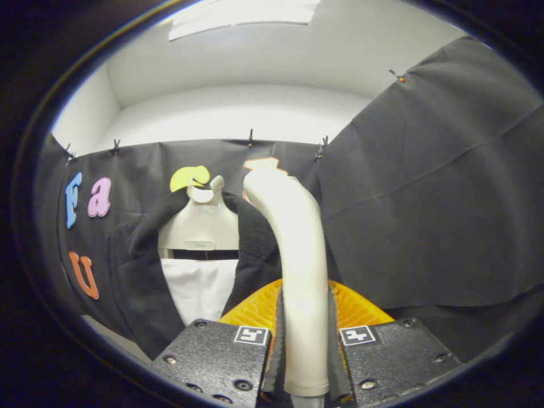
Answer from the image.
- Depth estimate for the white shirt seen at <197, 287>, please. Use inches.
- 8.2 inches
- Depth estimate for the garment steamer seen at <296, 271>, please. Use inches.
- 4.1 inches
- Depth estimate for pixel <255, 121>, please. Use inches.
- 38.1 inches
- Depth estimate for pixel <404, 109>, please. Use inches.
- 13.0 inches
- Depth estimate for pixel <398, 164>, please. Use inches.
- 15.1 inches
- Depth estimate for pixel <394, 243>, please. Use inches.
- 15.1 inches
